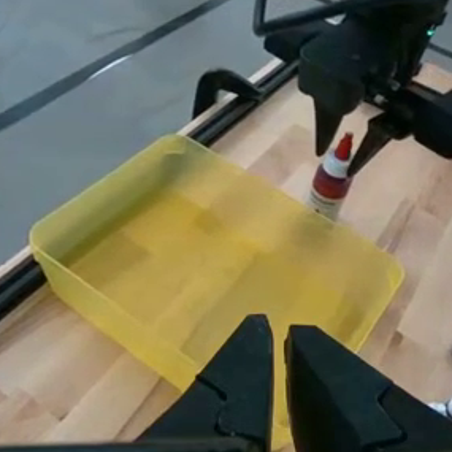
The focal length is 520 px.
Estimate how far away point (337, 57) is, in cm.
34.6
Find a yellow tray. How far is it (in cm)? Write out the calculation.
Position in the image: (181, 248)
Opposite edges: (148, 364), (264, 181)
Span in pixels = √((264 − 148)² + (364 − 181)²) = 217 px
True span ≈ 19.3 cm
Distance = focal length × true span ÷ span in pixels = 520 × 19.3 ÷ 217 = 46.2 cm
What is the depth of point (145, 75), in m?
2.180
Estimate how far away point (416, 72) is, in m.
0.412
